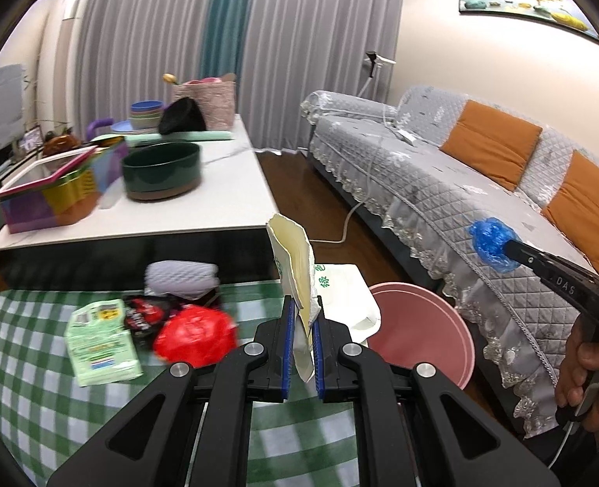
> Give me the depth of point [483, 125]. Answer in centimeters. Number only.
84.7
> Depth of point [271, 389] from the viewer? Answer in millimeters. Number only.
63
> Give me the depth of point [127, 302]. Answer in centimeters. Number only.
22.7
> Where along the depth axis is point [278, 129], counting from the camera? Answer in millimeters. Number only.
1978
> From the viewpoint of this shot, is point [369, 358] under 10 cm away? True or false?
True.
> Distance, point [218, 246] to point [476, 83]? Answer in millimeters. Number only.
1733
